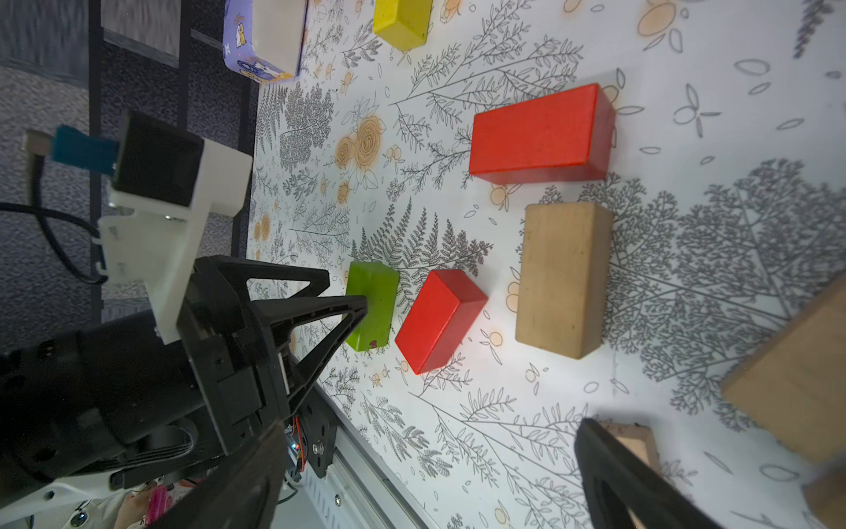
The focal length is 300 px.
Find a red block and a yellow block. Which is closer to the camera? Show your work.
Red block: pixel (539, 140), depth: about 13.0 cm
Yellow block: pixel (401, 17), depth: about 20.6 cm
Depths: 13.0 < 20.6
Closer: red block
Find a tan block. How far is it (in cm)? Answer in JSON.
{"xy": [568, 230], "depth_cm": 12.1}
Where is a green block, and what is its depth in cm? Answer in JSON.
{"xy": [374, 280], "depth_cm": 22.1}
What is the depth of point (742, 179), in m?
0.11
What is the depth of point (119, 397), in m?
0.13
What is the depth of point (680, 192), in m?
0.12
